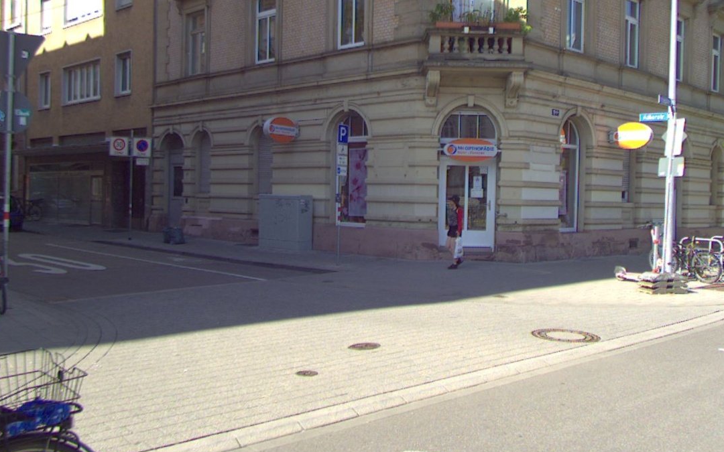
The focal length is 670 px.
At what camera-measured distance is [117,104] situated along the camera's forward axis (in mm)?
25364

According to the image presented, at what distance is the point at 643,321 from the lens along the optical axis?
875cm

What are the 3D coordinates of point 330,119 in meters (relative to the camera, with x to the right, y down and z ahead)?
(-0.86, -2.81, 18.10)

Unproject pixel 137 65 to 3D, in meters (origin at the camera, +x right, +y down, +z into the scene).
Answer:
(-8.32, -5.70, 24.38)

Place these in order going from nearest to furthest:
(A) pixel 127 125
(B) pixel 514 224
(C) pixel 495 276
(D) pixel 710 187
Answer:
(C) pixel 495 276 < (B) pixel 514 224 < (D) pixel 710 187 < (A) pixel 127 125

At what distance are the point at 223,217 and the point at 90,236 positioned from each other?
5275 millimetres

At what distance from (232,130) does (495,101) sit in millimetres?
8729

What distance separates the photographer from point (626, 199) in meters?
20.0

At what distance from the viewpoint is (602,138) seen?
1816cm

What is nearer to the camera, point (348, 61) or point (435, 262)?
point (435, 262)

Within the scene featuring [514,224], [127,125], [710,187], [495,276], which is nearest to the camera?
[495,276]

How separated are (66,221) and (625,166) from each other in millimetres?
22184

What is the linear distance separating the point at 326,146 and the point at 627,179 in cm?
911

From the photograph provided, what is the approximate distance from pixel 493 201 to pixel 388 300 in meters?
7.26

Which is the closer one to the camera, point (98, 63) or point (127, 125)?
point (127, 125)

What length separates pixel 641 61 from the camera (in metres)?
19.9

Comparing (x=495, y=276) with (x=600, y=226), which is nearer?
(x=495, y=276)

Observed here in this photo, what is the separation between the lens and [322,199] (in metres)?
18.3

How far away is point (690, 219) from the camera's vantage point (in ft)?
72.2

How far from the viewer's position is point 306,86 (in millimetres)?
18577

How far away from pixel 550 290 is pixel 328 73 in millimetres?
9221

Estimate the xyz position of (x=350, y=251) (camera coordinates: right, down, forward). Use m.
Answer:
(-0.30, 0.64, 17.44)

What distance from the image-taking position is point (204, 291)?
11039 mm
